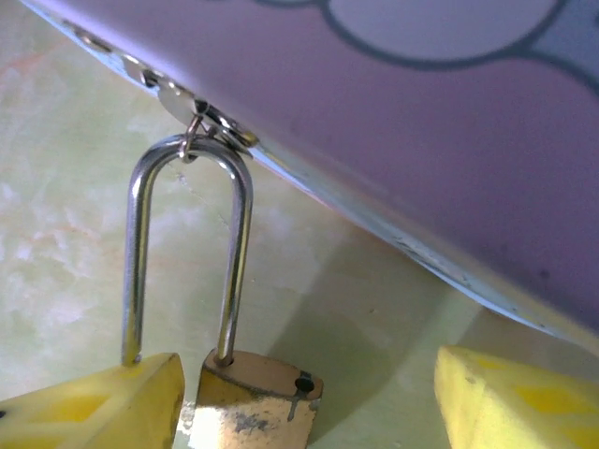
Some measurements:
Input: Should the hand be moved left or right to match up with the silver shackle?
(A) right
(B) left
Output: B
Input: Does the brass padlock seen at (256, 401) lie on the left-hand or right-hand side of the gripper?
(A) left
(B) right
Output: A
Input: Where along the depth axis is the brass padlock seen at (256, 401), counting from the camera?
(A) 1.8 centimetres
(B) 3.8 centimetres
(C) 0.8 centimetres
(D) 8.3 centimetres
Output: D
